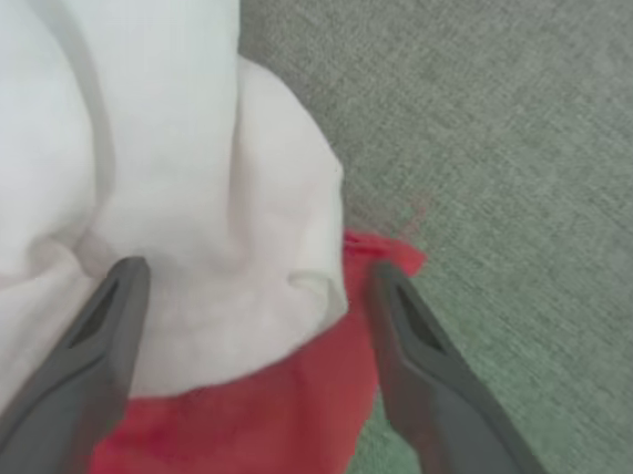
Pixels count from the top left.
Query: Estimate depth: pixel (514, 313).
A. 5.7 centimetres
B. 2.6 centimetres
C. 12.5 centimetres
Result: C
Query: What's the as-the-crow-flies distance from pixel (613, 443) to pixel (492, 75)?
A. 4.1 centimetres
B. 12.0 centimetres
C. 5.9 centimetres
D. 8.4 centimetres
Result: D
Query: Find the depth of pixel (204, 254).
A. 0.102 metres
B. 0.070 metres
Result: A
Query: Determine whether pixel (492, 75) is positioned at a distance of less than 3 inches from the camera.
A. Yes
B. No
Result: B
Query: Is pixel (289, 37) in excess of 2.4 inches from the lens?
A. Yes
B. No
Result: A
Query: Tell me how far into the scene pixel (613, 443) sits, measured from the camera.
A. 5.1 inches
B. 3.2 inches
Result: A
